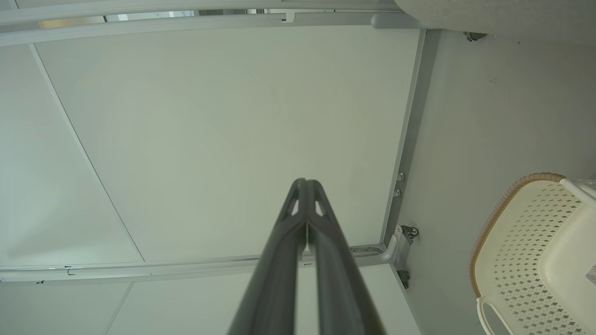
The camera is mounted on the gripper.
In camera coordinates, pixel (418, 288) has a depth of 951 mm.
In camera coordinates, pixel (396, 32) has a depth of 695 mm.
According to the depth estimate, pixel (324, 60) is 726 mm from the camera.
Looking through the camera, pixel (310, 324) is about 803 mm away.
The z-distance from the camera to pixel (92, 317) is 859 mm.
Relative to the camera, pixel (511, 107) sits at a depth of 498 mm.
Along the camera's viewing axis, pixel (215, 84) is 742 mm out.
